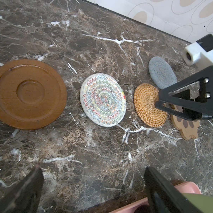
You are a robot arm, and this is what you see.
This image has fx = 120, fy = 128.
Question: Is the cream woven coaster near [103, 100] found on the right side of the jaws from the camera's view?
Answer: Yes.

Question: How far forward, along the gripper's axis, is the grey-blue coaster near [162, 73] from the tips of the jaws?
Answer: Approx. 29.2 centimetres.

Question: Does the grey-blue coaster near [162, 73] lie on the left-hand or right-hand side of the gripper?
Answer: Right.

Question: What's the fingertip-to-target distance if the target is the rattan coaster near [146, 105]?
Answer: Approx. 23.8 centimetres.

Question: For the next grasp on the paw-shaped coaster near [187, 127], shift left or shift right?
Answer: Right.

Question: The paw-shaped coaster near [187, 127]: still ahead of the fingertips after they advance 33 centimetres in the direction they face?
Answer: No.

